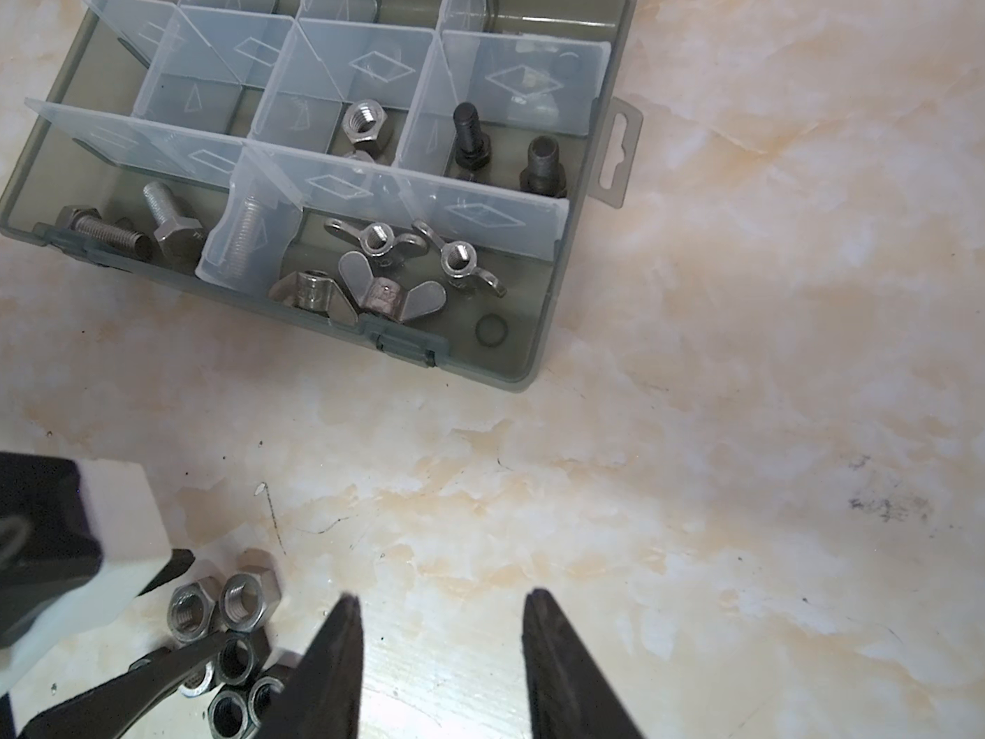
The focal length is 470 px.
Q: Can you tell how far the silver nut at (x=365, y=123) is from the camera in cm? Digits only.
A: 26.5
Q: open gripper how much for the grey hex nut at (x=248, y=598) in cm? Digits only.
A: 2.7
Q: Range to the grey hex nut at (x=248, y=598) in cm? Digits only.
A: 22.7
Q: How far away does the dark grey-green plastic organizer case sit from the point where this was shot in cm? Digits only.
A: 25.9
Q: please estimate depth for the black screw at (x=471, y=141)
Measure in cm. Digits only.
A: 22.9
